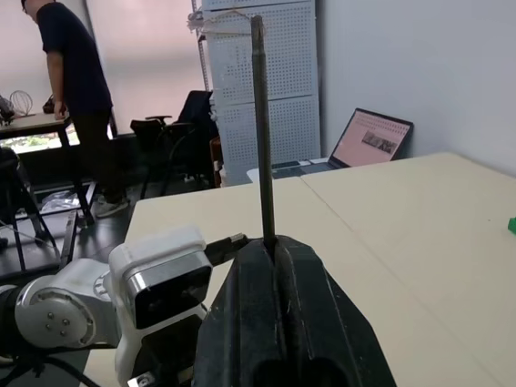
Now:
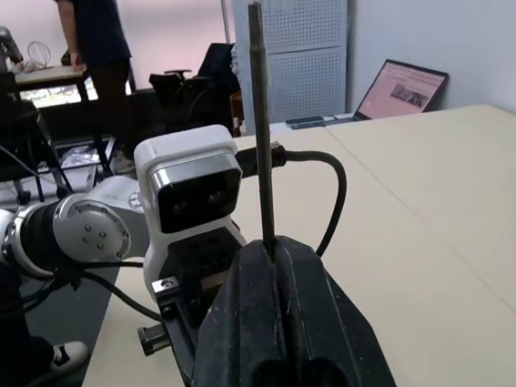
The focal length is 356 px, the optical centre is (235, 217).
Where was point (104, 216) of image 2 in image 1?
[68, 303]
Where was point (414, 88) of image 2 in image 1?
[383, 136]
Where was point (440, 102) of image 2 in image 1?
[407, 149]
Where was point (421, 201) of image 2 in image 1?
[393, 254]
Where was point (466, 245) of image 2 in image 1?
[438, 301]
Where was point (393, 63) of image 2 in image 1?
[362, 111]
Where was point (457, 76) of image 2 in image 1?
[421, 125]
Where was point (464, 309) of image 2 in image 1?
[439, 371]
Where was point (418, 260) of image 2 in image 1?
[392, 319]
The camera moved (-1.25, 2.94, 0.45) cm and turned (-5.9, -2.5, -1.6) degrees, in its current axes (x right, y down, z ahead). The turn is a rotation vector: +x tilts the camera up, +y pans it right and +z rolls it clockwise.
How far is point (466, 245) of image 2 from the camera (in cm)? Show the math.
Same point in image 1: (438, 301)
Lens distortion: small
Without the rotation = (438, 301) rotated by (5.9, 2.5, 1.6) degrees = (453, 271)
Parallax in y = 271 − 245 = 26 px
Pixels from centre = 271 − 217 = 54 px
Depth = (focal length × move down − pixels from centre × move ahead) ÷ parallax = (356 × 2.94 − 54 × 0.45) ÷ 26 = (1046.64 − 24.3) ÷ 26 = 1022.34 ÷ 26 = 39.3 cm
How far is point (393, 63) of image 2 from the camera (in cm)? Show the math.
Same point in image 1: (362, 111)
Lens distortion: small
Without the rotation = (362, 111) rotated by (5.9, 2.5, 1.6) degrees = (389, 71)
Parallax in y = 71 − 63 = 8 px, too small to triangulate
Estimated depth ≈ 107.0 cm
